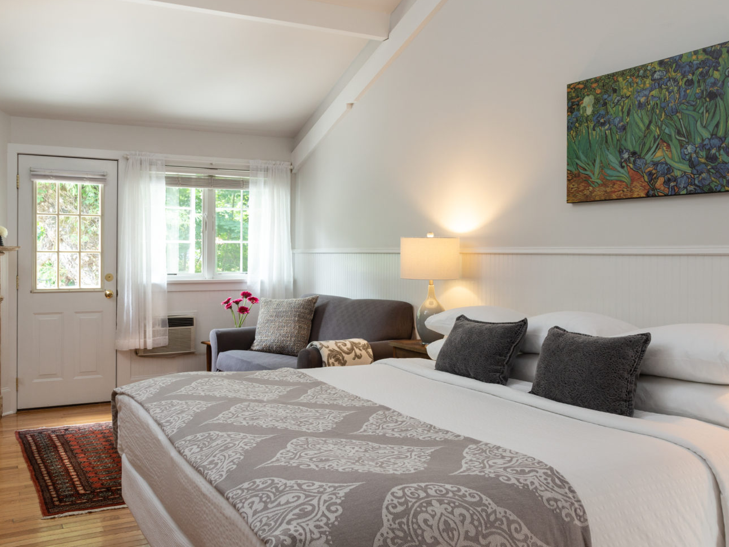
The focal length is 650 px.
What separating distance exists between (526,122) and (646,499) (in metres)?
2.16

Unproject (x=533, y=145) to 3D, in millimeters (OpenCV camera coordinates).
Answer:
(828, -631, 3247)

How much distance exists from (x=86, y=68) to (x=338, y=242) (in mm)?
2161

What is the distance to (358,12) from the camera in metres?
4.22

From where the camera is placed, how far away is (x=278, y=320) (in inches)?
185

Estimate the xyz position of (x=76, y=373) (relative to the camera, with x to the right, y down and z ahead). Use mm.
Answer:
(-2294, 798, 5167)

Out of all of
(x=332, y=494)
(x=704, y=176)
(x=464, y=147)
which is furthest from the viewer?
(x=464, y=147)

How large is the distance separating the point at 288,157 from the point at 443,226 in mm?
2517

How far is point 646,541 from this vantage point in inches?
59.6

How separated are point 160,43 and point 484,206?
231 centimetres

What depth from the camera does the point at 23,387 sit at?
4976mm

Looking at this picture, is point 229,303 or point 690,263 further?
point 229,303

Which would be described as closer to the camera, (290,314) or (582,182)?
(582,182)

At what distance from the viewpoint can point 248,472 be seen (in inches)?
59.7

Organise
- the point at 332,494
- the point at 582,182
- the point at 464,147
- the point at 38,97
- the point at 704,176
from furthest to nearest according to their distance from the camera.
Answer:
1. the point at 38,97
2. the point at 464,147
3. the point at 582,182
4. the point at 704,176
5. the point at 332,494

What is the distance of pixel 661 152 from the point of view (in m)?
2.61

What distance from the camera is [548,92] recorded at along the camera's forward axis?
10.3ft

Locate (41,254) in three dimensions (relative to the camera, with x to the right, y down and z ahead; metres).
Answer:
(-2.51, -0.15, 5.03)

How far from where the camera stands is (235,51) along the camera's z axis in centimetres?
440

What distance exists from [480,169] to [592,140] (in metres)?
0.80

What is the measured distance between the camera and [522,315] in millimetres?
2996

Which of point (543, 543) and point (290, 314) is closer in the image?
point (543, 543)

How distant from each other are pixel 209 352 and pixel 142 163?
64.1 inches
